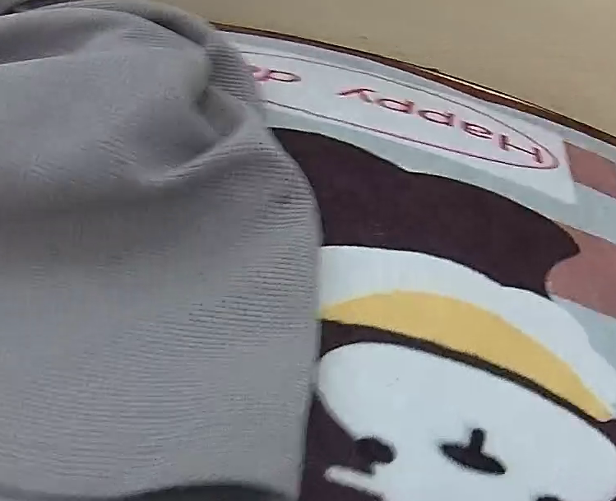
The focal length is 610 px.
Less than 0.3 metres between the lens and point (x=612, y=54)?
No.
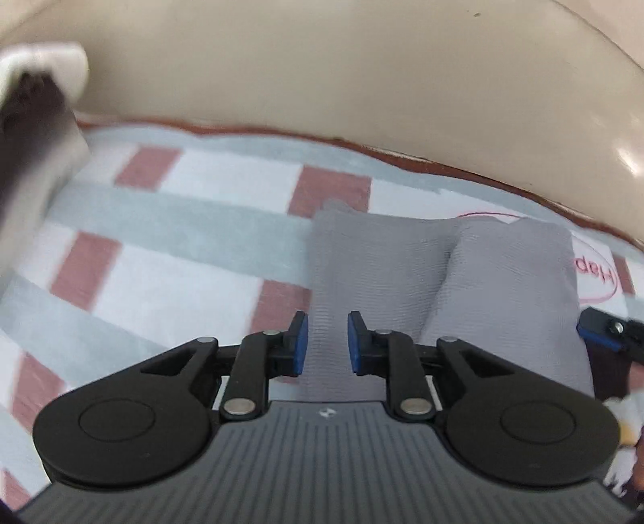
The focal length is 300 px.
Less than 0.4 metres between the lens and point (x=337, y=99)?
Yes.
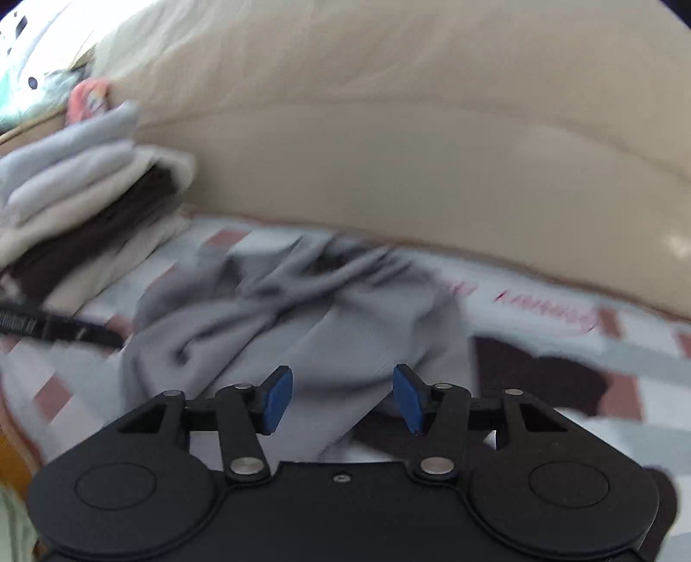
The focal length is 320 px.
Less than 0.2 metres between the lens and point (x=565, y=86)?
No.
